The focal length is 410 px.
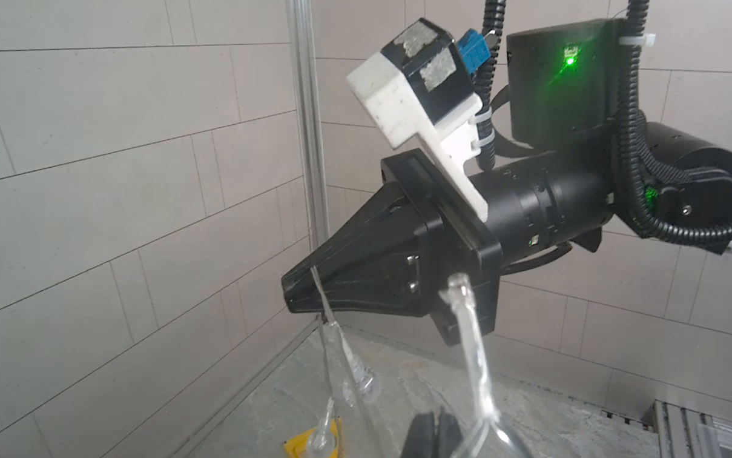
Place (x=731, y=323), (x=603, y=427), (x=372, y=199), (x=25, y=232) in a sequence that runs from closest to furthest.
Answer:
(x=372, y=199) < (x=25, y=232) < (x=731, y=323) < (x=603, y=427)

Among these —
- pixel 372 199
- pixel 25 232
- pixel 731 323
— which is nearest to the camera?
pixel 372 199

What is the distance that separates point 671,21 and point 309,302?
0.597m

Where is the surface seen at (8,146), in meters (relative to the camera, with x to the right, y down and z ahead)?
(-0.371, -0.087, 0.498)

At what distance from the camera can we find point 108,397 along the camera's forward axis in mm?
655

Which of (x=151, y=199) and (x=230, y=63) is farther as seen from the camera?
(x=230, y=63)

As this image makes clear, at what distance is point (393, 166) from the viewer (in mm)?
236

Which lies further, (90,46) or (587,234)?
(90,46)

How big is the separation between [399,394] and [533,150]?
25.23 inches

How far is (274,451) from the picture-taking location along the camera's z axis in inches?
28.01

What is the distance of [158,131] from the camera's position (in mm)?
619

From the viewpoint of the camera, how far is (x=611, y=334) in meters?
0.684

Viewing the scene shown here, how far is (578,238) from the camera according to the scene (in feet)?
0.822

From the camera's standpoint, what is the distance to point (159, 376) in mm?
713

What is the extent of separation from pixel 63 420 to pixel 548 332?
0.745 m

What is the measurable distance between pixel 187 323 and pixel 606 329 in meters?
0.719

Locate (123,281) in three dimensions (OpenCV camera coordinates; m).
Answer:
(-0.324, 0.063, 0.633)

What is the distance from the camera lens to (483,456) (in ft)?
2.145

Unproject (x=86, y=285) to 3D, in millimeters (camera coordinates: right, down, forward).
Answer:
(-348, 62, 595)

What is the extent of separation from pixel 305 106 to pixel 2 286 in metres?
0.501

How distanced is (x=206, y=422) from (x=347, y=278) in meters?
0.691

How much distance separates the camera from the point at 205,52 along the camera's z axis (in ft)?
2.120
